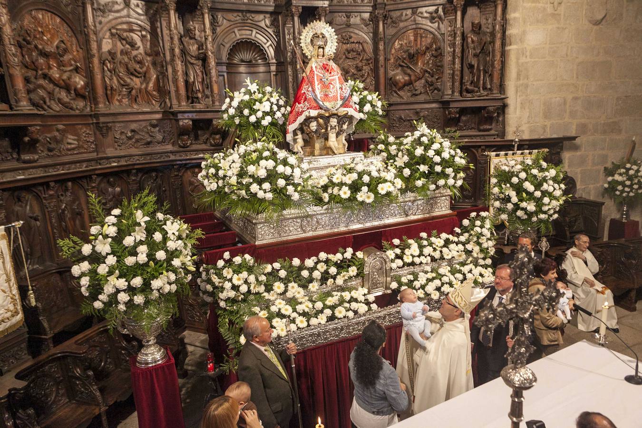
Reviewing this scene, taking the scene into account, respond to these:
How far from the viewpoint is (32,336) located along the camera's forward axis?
5109 mm

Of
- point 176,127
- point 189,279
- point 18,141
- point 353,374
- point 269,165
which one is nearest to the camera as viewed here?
point 353,374

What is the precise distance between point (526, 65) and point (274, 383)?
8.52 m

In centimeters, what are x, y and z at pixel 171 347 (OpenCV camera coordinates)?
(-199, 178, 547)

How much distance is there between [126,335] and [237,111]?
3.79 m

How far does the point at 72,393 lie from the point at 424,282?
13.6 ft

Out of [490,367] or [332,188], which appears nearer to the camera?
[490,367]

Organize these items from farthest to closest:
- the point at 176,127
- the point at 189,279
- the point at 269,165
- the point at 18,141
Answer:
the point at 176,127, the point at 18,141, the point at 269,165, the point at 189,279

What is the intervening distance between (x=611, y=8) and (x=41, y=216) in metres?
11.8

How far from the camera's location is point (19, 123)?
19.3 ft

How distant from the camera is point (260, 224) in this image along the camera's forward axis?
200 inches

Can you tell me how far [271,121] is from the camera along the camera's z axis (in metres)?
6.89

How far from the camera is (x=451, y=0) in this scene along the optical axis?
916 cm

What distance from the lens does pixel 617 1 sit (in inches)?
351

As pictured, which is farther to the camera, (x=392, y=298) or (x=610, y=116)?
(x=610, y=116)

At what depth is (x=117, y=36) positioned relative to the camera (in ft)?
25.3

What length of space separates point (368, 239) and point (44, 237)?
16.5 ft

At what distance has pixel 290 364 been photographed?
409 cm

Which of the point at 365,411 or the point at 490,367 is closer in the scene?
the point at 365,411

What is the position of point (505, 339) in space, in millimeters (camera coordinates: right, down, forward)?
(1841, 1249, 4105)

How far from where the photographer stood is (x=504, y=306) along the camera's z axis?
217 cm

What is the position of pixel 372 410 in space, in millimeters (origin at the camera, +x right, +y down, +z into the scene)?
(409, 1575, 3299)

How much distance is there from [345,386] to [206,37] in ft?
23.4
